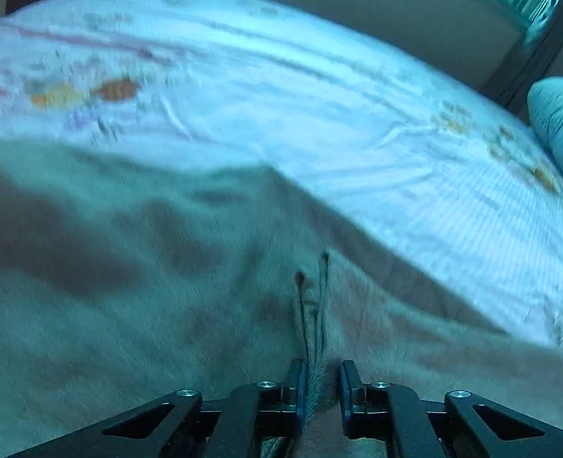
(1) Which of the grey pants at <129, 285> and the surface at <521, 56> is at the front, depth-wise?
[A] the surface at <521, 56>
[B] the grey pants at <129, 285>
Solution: B
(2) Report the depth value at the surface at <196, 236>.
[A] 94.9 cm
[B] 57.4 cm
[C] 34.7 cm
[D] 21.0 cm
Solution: D
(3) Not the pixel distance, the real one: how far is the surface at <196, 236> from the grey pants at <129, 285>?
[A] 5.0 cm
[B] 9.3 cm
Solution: A
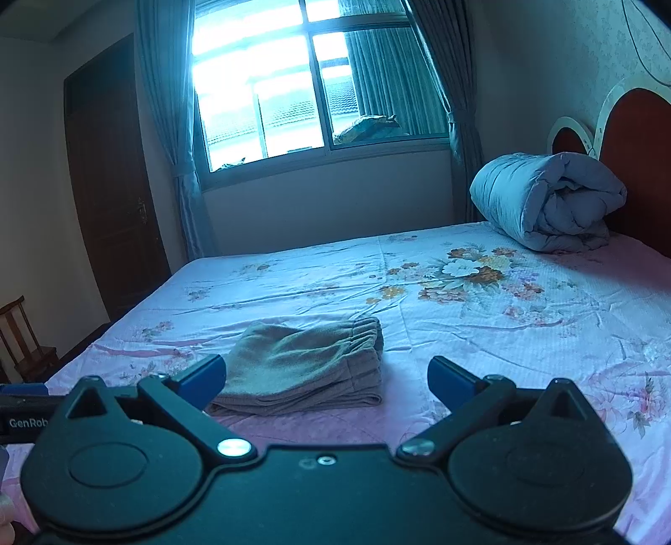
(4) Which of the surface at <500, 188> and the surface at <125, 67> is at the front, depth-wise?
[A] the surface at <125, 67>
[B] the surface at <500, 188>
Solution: B
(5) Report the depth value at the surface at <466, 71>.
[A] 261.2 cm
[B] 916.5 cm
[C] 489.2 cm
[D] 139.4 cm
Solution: D
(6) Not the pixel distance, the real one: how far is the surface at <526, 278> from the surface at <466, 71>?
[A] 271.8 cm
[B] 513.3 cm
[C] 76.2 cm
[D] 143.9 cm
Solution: D
